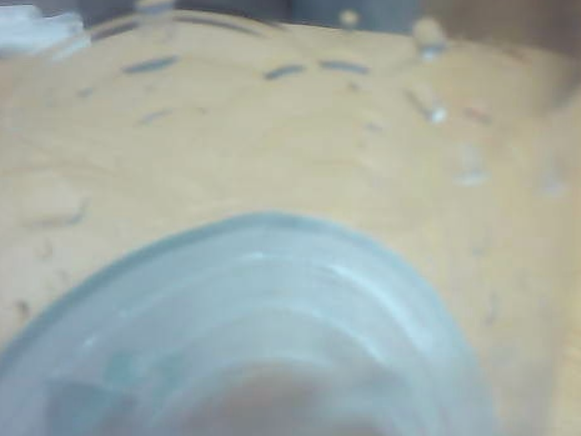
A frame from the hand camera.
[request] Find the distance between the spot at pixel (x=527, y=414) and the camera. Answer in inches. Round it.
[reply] From where the picture was taken, the spot at pixel (x=527, y=414) is about 8 inches away.
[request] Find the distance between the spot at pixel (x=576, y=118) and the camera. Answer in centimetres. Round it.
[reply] The distance between the lens and the spot at pixel (x=576, y=118) is 44 centimetres.
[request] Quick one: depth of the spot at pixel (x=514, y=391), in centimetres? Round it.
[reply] The distance from the camera to the spot at pixel (x=514, y=391) is 22 centimetres.
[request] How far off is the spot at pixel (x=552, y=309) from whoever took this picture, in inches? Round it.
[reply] The spot at pixel (x=552, y=309) is at a depth of 10 inches.
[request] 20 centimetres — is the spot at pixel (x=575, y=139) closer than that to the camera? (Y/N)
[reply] N
